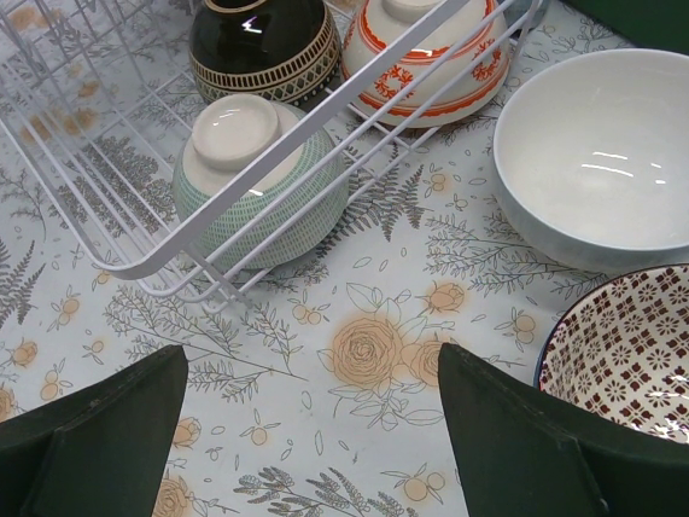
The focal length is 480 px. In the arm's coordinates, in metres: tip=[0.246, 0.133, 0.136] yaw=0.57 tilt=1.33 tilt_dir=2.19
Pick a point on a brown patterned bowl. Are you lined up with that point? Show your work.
Brown patterned bowl: at (622, 355)
Spot straight below the gripper: (365, 427)
Error right in the image ≈ 0.123 m
Error up in the image ≈ 0.021 m
Image right, in the arm's axes = (cos(yaw), sin(yaw)) = (cos(0.57), sin(0.57)) = (0.842, 0.540)
Image up, in the arm's axes = (-sin(yaw), cos(yaw)) = (-0.540, 0.842)
Move = error right * image right + error up * image up = 0.123 * (0.842, 0.540) + 0.021 * (-0.540, 0.842) = (0.092, 0.084) m
Target = tip + move = (0.246, 0.133) + (0.092, 0.084) = (0.338, 0.217) m
Distance to move = sqrt(0.092^2 + 0.084^2) = 0.125 m
Lined up (within 0.02 m)? 0.125 >= 0.02, so no
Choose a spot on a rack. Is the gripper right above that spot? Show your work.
Rack: at (82, 77)
Spot straight below the gripper: (365, 427)
Error right in the image ≈ -0.249 m
Error up in the image ≈ 0.328 m
Image right, in the arm's axes = (cos(yaw), sin(yaw)) = (cos(0.57), sin(0.57)) = (0.842, 0.540)
Image up, in the arm's axes = (-sin(yaw), cos(yaw)) = (-0.540, 0.842)
Move = error right * image right + error up * image up = -0.249 * (0.842, 0.540) + 0.328 * (-0.540, 0.842) = (-0.387, 0.142) m
Target = tip + move = (0.246, 0.133) + (-0.387, 0.142) = (-0.141, 0.275) m
Distance to move = sqrt((-0.387)^2 + 0.142^2) = 0.412 m
Lined up (within 0.02 m)? 0.412 >= 0.02, so no
